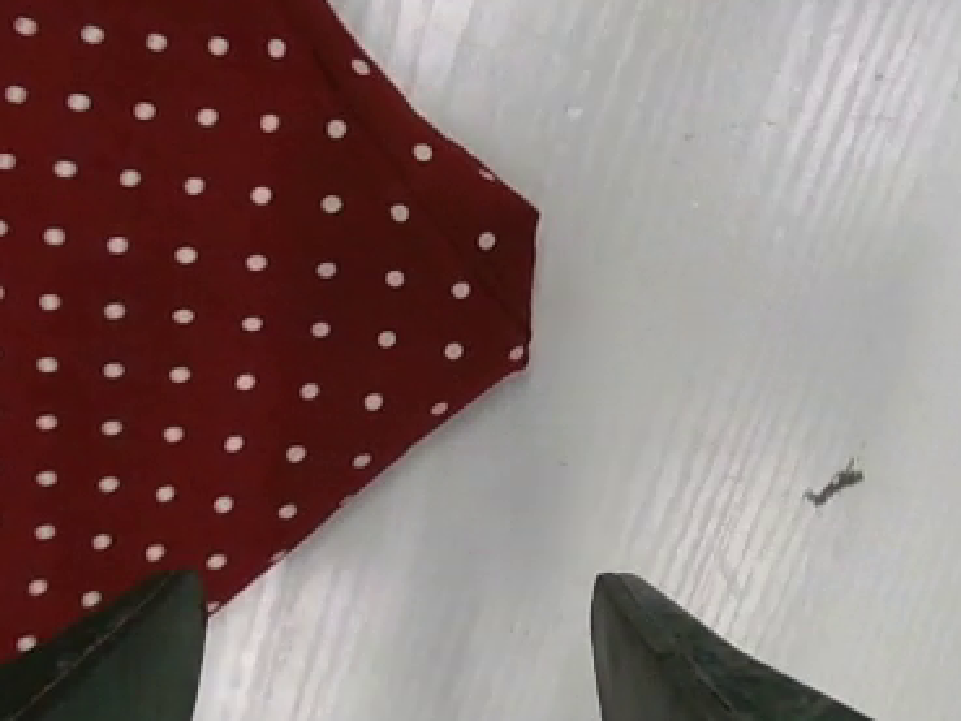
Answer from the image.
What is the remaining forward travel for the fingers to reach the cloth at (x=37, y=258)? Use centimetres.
7.4 centimetres

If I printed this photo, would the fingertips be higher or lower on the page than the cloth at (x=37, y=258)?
lower

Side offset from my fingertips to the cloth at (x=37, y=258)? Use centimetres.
left 7.0 centimetres

